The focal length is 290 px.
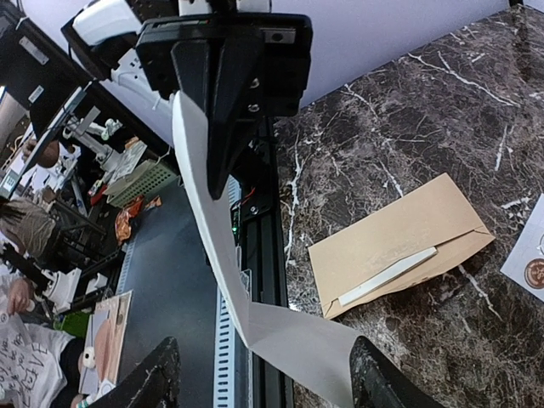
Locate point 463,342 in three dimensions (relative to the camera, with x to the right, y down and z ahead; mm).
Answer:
(196, 135, 218)

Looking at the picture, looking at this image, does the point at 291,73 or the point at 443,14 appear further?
the point at 443,14

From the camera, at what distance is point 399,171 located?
1.257 feet

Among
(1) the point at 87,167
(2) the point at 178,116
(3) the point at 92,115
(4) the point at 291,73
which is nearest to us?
(2) the point at 178,116

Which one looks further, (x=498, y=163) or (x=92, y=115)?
(x=92, y=115)

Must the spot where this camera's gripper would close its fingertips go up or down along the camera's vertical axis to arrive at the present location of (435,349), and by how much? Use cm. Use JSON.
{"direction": "down", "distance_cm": 9.3}

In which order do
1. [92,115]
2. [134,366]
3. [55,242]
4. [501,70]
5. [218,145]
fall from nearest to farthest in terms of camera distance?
[218,145] < [501,70] < [134,366] < [92,115] < [55,242]

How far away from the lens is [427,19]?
1.617 ft

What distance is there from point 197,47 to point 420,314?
1.016ft

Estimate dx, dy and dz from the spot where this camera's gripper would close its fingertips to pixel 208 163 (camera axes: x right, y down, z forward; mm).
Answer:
(-25, -70, 32)

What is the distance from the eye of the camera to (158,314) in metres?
0.52

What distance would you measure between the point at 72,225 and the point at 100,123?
8.115ft

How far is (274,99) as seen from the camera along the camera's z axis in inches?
6.94

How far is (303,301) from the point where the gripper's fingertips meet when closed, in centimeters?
28.3

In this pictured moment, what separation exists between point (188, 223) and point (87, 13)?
1.522 feet

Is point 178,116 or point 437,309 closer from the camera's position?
point 178,116

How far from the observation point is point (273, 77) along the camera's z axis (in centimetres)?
17.1

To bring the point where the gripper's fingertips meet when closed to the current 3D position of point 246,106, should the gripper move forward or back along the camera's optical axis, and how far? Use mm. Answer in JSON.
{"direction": "forward", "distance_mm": 71}

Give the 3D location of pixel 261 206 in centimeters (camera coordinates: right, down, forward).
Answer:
(-0.5, 0.2, 50.4)

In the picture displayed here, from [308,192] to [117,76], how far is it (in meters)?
0.36

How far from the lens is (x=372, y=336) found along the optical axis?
0.28m

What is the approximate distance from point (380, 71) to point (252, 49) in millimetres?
518

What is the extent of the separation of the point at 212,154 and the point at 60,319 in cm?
105.2

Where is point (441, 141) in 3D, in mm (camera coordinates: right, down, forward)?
(257, -91, 361)

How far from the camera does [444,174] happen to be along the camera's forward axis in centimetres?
33.1

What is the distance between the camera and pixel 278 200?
502 mm

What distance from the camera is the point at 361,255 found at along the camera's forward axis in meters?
0.35
